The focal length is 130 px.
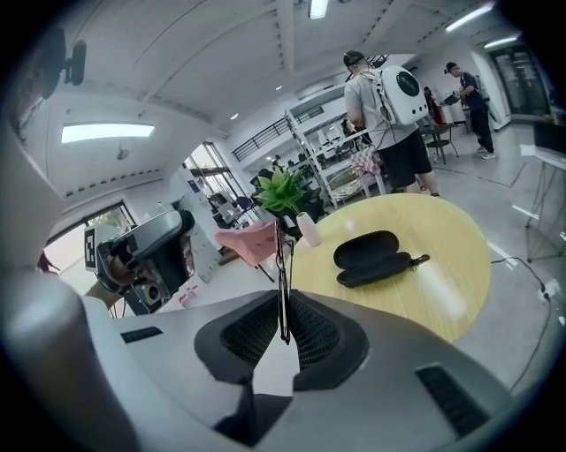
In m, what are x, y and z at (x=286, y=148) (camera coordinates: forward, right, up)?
(5.289, 0.120, 3.269)

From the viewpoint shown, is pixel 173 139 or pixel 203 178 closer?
pixel 173 139

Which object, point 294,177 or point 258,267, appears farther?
point 258,267

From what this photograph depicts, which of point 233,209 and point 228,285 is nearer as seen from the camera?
point 228,285

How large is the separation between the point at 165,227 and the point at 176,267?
0.07 meters

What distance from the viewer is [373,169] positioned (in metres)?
1.29

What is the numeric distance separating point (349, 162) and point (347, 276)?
2111 mm

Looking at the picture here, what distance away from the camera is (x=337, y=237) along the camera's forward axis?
0.45 m

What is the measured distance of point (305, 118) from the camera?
5313mm

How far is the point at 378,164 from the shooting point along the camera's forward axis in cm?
124.8

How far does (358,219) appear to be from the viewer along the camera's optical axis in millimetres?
475

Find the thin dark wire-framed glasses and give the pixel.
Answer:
(281,277)

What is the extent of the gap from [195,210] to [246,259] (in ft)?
7.80

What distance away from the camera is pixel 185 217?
13.9 centimetres

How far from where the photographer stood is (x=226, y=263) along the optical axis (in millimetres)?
2869

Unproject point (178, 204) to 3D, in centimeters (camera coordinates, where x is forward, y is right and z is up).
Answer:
(254.3, -238.1, 46.4)

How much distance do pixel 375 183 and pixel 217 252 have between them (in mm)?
3729

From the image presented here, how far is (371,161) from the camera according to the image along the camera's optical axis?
1.25 metres
